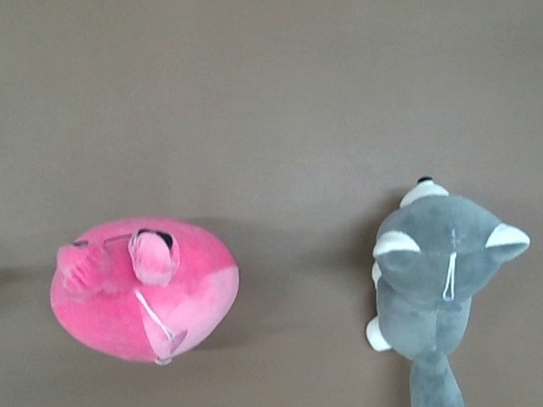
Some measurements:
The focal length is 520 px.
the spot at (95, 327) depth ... 19.5 inches.
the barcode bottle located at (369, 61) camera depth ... Can't see any barcode bottle.
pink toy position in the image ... (146, 288)
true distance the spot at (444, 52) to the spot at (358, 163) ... 6.6 inches.
